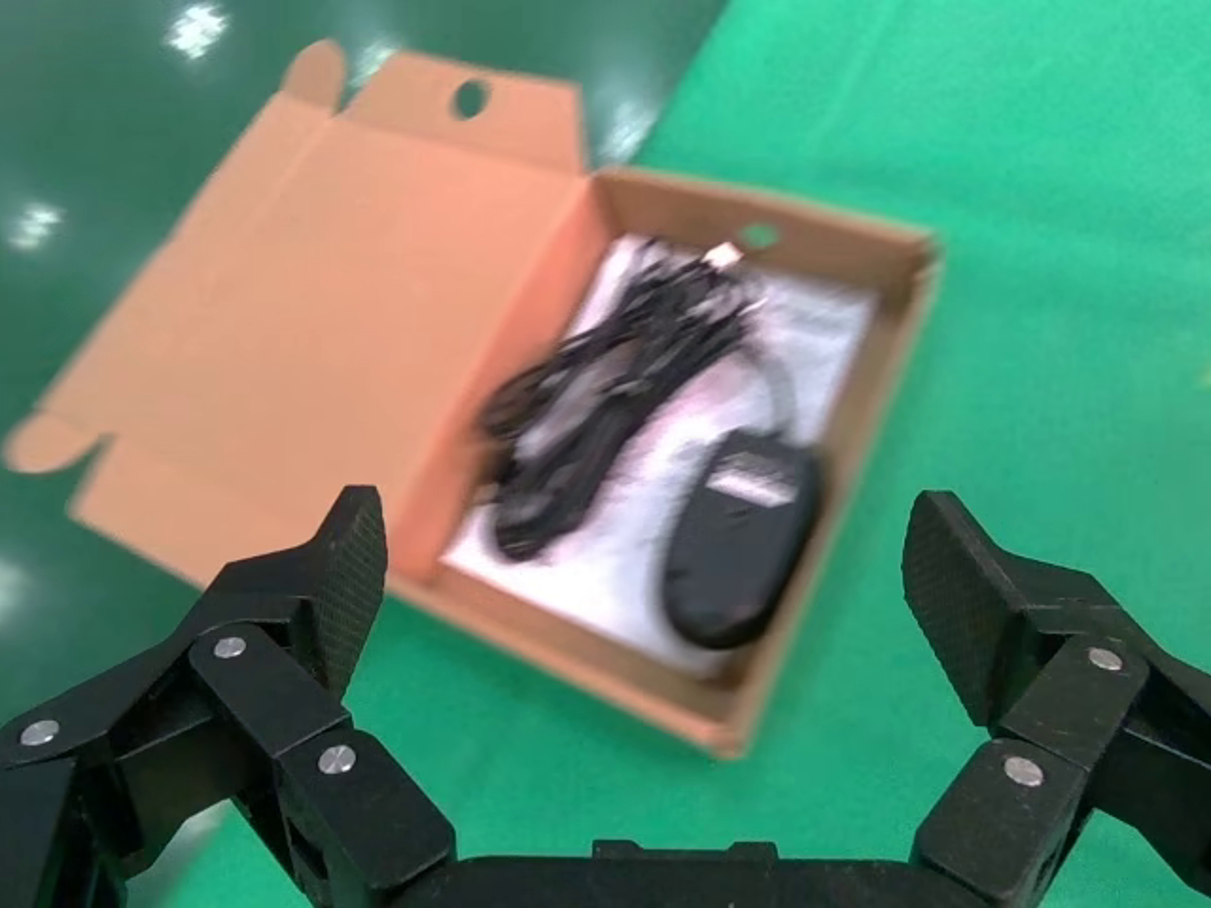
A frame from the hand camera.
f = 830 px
**Find the true width of the mouse at 750,509. Round it. Spell it out.**
five centimetres

**Along its longest axis, how long is the mouse at 750,509? Round it. Spell it out.**
ten centimetres

**Give the 3D distance separating the box at 366,275 and the mouse at 750,509. Round it. Spell it out.**
twenty-seven centimetres

